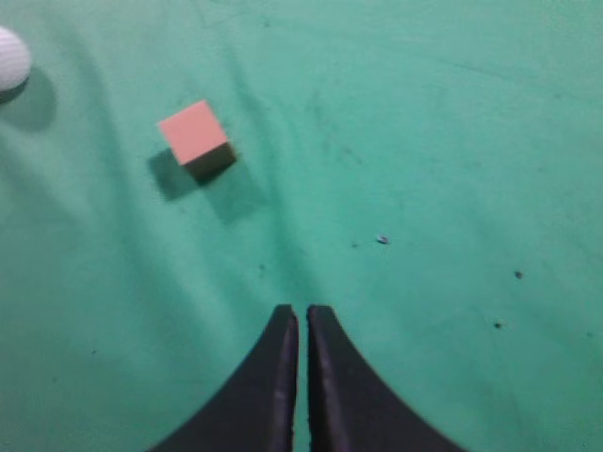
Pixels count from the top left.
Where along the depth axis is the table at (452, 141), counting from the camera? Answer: 295 mm.
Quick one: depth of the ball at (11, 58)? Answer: 287 mm.
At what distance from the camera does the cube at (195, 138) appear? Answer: 268 mm.
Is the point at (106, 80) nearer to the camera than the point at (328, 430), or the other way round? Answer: The point at (328, 430).
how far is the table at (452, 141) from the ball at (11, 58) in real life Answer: 279 mm.
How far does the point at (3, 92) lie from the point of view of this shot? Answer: 316 mm.
